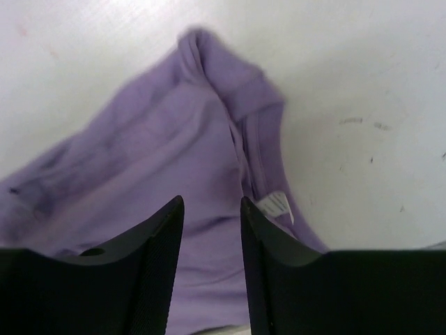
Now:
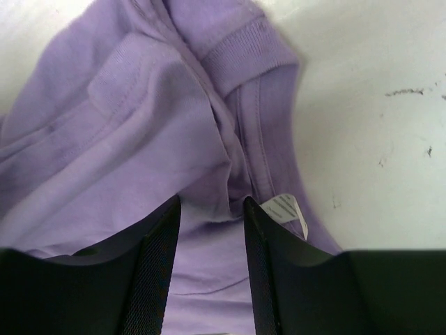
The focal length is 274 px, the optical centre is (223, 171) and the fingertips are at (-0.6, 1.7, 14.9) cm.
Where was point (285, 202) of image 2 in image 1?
[276, 198]
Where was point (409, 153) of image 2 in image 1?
[358, 162]
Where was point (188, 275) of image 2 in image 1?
[198, 268]
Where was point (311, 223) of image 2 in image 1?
[295, 216]
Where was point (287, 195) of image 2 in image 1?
[278, 192]
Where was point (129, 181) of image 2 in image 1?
[164, 185]
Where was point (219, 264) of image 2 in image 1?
[224, 256]
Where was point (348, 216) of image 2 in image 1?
[321, 210]
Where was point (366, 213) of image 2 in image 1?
[334, 208]
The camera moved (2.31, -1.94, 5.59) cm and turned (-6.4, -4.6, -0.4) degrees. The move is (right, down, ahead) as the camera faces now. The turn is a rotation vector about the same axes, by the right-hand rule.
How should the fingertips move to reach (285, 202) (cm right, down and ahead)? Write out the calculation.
In image 1: (276, 198)
Lens distortion: small
Without the rotation = (276, 198) rotated by (6.4, 4.6, 0.4) degrees = (299, 168)
Parallax in y = 168 - 202 = -34 px
Pixels from centre = 168 - 171 = -3 px
Depth = (focal length * move down - pixels from centre * move ahead) / parallax = (274 * (-1.94) - (-3) * 5.59) / (-34) = (-531.56 - (-16.77)) / (-34) = -514.79 / (-34) = 15.1 cm
Right of the camera = (x - centre x) * depth / focal length = (285 - 223) * 15.1 / 274 = 3.4 cm
Down from the camera = (y - centre y) * depth / focal length = (202 - 171) * 15.1 / 274 = 1.7 cm
From the fingertips = (right, down, depth) - fingertips = (3.4, 1.7, 15.1) - (-0.6, 1.7, 14.9) = (4.0, 0.0, 0.2) cm
Between the fingers? maybe
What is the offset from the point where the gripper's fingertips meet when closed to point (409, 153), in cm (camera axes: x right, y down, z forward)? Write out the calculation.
In image 1: (358, 162)
Lens distortion: small
Without the rotation = (358, 162) rotated by (6.4, 4.6, 0.4) degrees = (388, 131)
Parallax in y = 131 - 153 = -22 px
Pixels from centre = 131 - 171 = -40 px
Depth = (focal length * move down - pixels from centre * move ahead) / parallax = (274 * (-1.94) - (-40) * 5.59) / (-22) = (-531.56 - (-223.6)) / (-22) = -307.96 / (-22) = 14.0 cm
Right of the camera ≈ 9.7 cm
Down from the camera ≈ -0.9 cm
From the fingertips = (right, down, depth) - fingertips = (9.7, -0.9, 14.0) - (-0.6, 1.7, 14.9) = (10.3, -2.6, -0.9) cm
Between the fingers? no
